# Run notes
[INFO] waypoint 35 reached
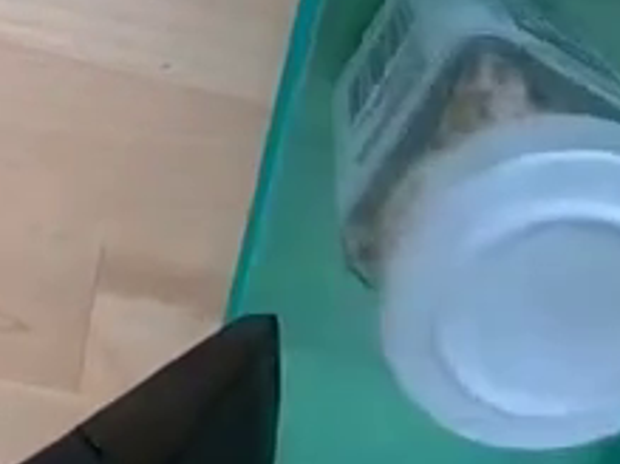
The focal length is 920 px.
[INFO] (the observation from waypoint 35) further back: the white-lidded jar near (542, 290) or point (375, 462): point (375, 462)
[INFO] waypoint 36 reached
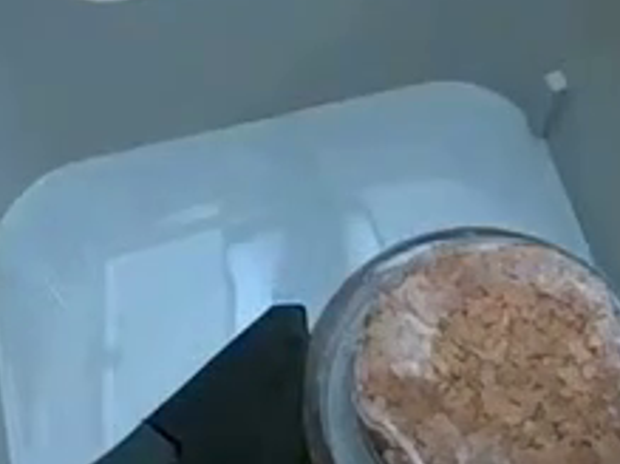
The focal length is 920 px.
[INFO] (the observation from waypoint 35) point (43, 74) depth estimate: 211 millimetres
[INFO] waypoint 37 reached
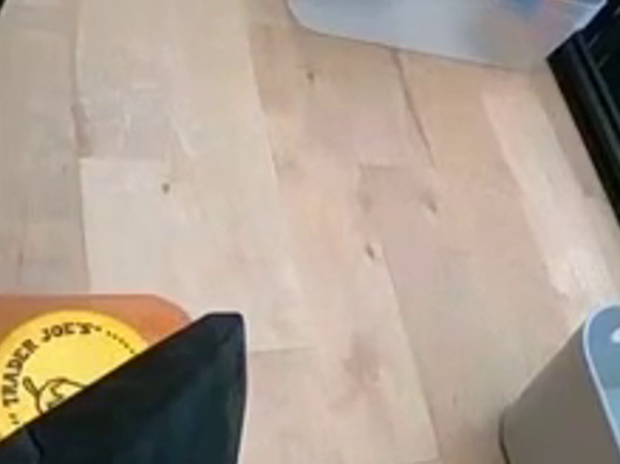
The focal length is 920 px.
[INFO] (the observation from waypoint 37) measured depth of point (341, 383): 401 millimetres
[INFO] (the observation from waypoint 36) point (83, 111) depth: 189 millimetres
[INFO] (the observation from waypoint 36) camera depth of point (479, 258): 94 millimetres
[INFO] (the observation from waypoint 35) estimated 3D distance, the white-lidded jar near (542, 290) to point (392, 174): 28 millimetres
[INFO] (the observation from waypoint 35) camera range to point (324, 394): 258 millimetres
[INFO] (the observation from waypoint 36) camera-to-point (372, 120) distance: 207 millimetres
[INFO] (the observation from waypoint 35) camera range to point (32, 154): 221 millimetres
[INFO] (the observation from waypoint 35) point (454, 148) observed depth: 116 millimetres
